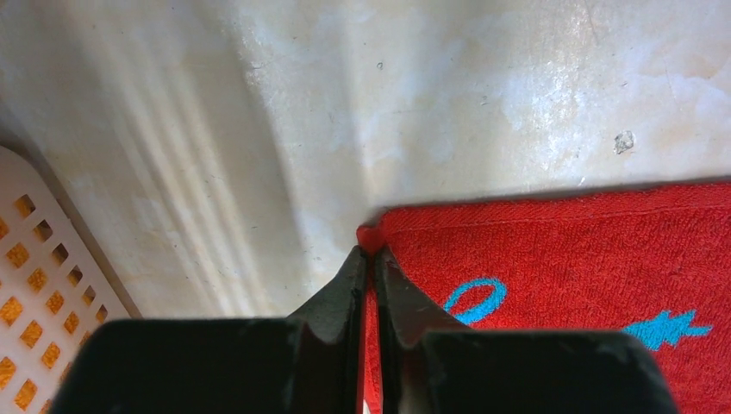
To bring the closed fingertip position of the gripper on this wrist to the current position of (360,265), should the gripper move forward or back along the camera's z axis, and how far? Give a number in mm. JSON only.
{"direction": "back", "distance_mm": 29}

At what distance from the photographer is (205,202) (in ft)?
0.470

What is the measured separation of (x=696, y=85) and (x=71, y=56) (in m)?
0.193

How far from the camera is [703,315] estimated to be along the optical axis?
0.153m

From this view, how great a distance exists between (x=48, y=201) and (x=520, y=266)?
178 millimetres

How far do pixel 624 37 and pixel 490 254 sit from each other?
0.269 ft

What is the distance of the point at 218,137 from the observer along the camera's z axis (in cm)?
12.8

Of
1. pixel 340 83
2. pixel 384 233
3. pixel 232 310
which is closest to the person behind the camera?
pixel 340 83

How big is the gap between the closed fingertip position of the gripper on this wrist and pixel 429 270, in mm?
24

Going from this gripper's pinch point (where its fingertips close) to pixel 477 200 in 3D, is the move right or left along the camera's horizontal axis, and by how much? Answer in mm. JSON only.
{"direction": "right", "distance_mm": 39}

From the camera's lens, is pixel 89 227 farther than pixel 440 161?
Yes

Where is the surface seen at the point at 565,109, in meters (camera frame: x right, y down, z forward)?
(0.060, -0.031, 0.116)

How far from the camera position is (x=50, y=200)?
0.134 metres

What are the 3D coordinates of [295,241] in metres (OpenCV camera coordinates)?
(-0.031, 0.014, 0.150)

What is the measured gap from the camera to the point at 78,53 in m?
0.116

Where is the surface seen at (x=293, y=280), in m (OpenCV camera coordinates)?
(-0.034, 0.032, 0.162)

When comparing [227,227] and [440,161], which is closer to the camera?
[440,161]

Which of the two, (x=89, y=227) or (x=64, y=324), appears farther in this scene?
(x=89, y=227)

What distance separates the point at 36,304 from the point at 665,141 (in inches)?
8.24

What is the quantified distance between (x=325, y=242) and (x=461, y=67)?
0.268 ft

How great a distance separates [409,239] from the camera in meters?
0.145

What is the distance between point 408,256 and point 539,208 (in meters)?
0.052

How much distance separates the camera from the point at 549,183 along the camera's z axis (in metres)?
0.129

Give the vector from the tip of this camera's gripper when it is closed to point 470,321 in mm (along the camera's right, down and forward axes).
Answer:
(43, 31, 13)

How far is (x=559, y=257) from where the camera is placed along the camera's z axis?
143 mm

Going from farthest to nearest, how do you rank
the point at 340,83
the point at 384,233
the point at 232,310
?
the point at 232,310
the point at 384,233
the point at 340,83

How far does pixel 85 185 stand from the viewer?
0.468 ft
